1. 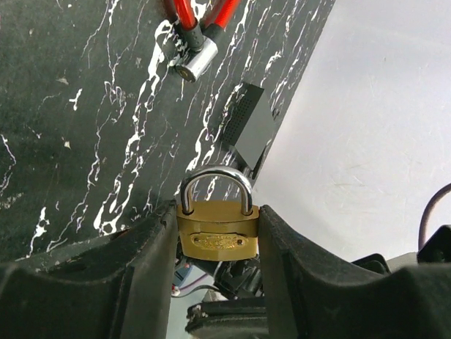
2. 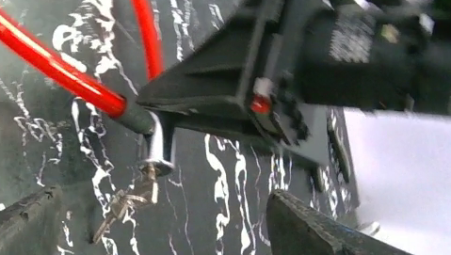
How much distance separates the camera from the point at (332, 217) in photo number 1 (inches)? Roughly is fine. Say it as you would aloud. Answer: Thirty inches
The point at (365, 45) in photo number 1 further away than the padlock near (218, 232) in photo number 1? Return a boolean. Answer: True
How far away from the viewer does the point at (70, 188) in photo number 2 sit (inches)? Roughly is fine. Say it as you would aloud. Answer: Nine inches
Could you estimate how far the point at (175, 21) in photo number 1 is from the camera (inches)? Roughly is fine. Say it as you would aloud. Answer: Eleven inches
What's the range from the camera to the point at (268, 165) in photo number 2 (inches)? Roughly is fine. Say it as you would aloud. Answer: Eighteen inches
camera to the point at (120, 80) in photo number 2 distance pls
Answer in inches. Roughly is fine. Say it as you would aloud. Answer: Eleven inches
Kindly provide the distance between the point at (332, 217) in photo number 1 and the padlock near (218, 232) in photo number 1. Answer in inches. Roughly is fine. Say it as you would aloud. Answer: Twenty-seven inches
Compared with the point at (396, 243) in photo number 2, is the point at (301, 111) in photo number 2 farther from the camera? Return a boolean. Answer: False
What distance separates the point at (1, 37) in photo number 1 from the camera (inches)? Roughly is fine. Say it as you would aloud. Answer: Six inches
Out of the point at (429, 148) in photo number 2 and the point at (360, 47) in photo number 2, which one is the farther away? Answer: The point at (429, 148) in photo number 2
